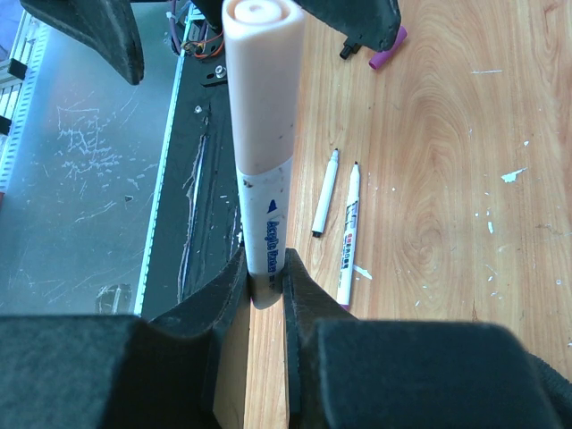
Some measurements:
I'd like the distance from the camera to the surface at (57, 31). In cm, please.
Approximately 62.1 centimeters
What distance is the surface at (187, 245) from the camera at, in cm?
Approximately 37.6 centimeters
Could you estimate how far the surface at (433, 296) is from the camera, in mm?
Approximately 265 millimeters
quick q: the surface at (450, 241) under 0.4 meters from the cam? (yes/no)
Yes
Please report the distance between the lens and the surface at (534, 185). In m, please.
Approximately 0.254 meters
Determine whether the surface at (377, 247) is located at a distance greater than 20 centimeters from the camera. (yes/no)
Yes
